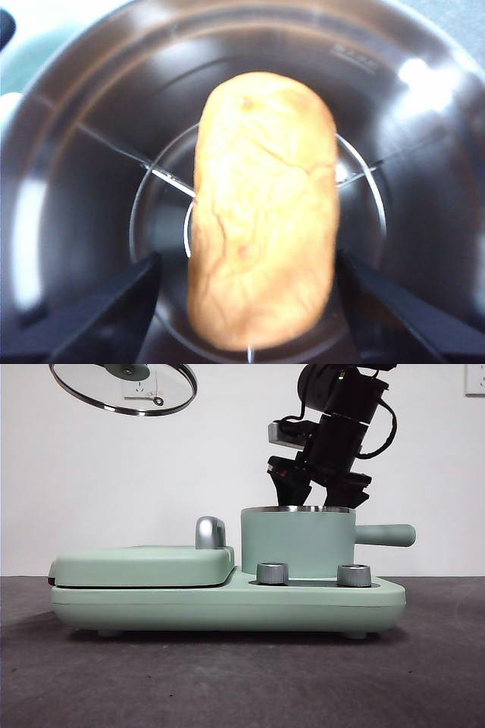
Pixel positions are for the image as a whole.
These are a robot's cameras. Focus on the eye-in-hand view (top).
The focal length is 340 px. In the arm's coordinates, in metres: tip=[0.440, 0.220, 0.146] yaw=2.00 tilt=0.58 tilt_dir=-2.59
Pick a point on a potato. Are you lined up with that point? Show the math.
Potato: pixel (261, 208)
Spot straight below the gripper: (250, 262)
Error right in the picture ≈ 0.004 m
Error up in the picture ≈ 0.017 m
Picture right, in the arm's axes = (cos(yaw), sin(yaw)) = (cos(2.00), sin(2.00)) = (-0.416, 0.909)
Picture up, in the arm's axes = (-sin(yaw), cos(yaw)) = (-0.909, -0.416)
Move = error right × picture right + error up × picture up = 0.004 × (-0.416, 0.909) + 0.017 × (-0.909, -0.416) = (-0.017, -0.003) m
New position = tip + move = (0.440, 0.220) + (-0.017, -0.003) = (0.423, 0.217) m
Length of the move = √((-0.017)² + (-0.003)²) = 0.017 m
Lined up (within 0.02 m)? 0.017 < 0.02, so yes
